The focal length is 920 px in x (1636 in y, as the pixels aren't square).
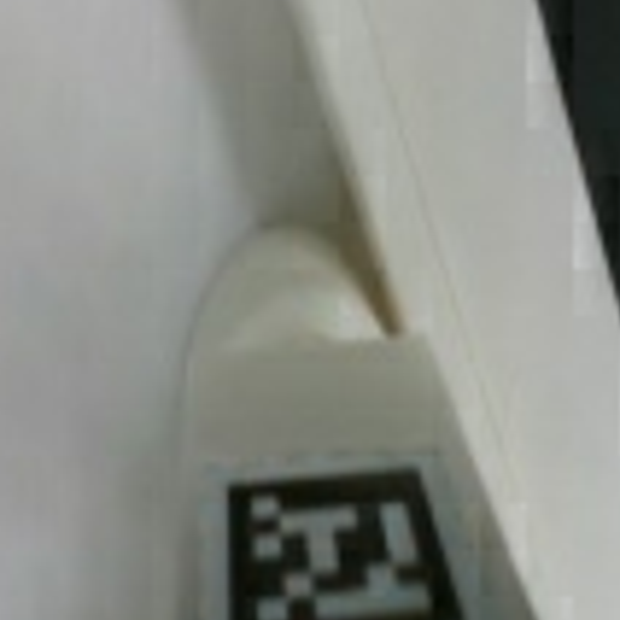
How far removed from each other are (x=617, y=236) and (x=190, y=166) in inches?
2.91

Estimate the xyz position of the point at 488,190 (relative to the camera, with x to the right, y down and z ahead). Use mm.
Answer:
(24, -9, 124)

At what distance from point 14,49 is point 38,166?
1.0cm

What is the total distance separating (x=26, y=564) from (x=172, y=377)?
0.095 ft

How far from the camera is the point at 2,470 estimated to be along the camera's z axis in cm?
14.4

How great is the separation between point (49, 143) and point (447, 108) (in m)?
0.060

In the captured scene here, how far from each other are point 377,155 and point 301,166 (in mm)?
26

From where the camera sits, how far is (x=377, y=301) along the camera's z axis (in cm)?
13.1

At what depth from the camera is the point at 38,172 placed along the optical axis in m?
0.139

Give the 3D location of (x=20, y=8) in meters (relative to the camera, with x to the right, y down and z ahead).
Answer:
(-0.042, -0.025, 0.136)

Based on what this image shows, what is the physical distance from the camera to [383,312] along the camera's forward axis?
130 millimetres

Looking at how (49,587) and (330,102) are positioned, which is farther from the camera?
(49,587)

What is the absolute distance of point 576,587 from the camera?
0.135 m

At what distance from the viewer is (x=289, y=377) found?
0.101m

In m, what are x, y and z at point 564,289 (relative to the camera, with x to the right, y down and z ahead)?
(0.035, -0.002, 0.128)

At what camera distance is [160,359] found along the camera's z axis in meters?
0.146

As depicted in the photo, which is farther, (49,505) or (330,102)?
(49,505)

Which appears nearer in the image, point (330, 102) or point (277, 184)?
point (330, 102)

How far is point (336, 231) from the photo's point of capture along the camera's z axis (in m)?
0.147

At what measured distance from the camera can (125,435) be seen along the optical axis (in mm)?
146

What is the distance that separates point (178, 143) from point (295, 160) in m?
0.018
